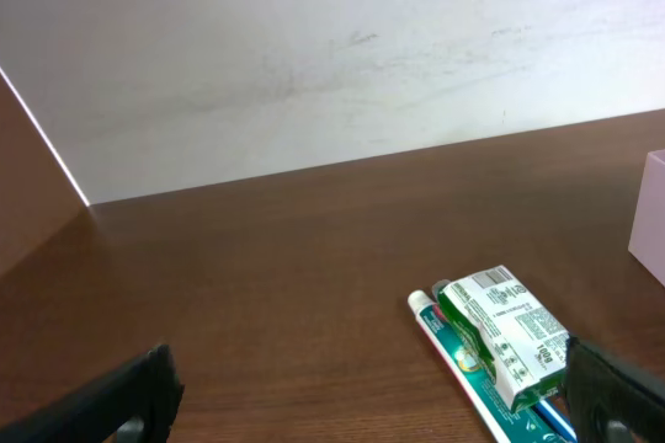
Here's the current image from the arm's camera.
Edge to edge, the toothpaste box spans 5 centimetres.
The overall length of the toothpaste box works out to 9 centimetres.
